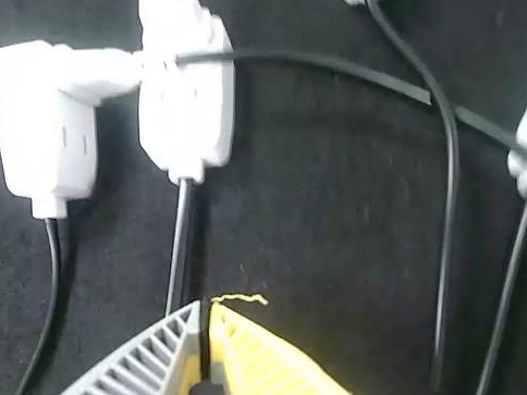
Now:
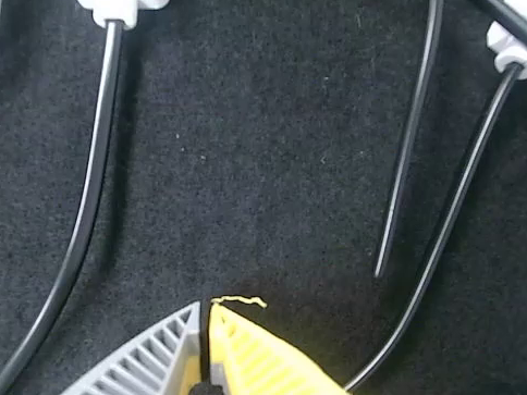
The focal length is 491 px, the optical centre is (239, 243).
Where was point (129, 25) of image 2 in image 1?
[197, 181]
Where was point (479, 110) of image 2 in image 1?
[510, 227]
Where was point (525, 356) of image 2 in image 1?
out of view
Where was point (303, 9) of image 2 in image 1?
[341, 155]
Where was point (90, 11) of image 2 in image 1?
[166, 172]
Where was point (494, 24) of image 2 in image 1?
[510, 153]
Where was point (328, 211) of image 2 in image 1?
[381, 327]
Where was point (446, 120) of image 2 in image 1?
[483, 238]
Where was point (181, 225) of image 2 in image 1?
hidden
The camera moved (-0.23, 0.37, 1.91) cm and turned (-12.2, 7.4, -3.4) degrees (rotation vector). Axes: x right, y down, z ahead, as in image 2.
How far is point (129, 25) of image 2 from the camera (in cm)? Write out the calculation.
Match in image 1: (197, 181)
Lens distortion: small
With the camera's turn undone = (197, 181) rotated by (12.2, -7.4, 3.4) degrees = (135, 63)
Disparity in y = 63 - 25 = 38 px
Pixels from centre = 63 - 243 = -180 px
Depth = (focal length * move down - pixels from centre * move ahead) / disparity = (491 * 0.37 - (-180) * 1.91) / 38 = (181.67 - (-343.8)) / 38 = 525.47 / 38 = 13.8 cm
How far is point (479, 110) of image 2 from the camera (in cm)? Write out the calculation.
Match in image 1: (510, 227)
Lens distortion: small
With the camera's turn undone = (510, 227) rotated by (12.2, -7.4, 3.4) degrees = (441, 138)
Disparity in x = 441 - 479 = -38 px
Pixels from centre = 441 - 239 = 202 px
Depth = (focal length * move right - pixels from centre * move ahead) / disparity = (491 * (-0.23) - 202 * 1.91) / (-38) = (-112.93 - 385.82) / (-38) = -498.75 / (-38) = 13.1 cm
